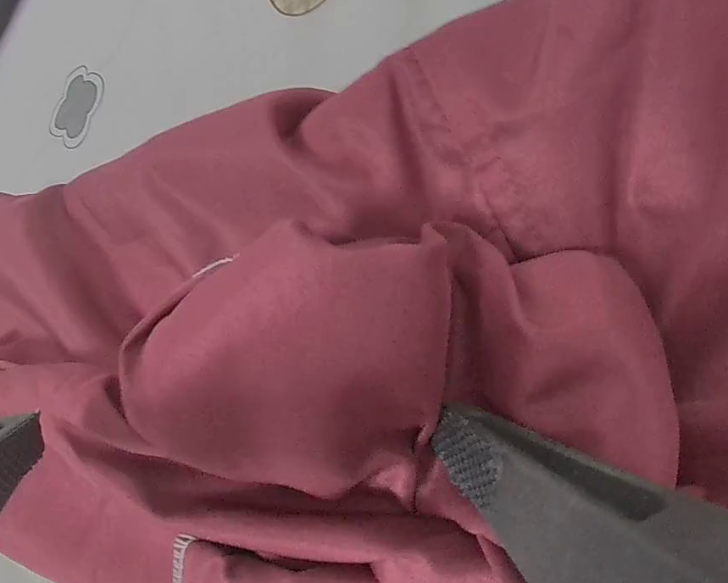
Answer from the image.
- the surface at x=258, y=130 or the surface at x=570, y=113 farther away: surface at x=258, y=130
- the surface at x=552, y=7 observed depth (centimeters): 9.3
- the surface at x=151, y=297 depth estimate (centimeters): 14.3
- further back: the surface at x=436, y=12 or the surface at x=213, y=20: surface at x=213, y=20
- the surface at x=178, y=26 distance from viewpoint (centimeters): 16.0
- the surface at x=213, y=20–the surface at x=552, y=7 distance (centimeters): 13.3
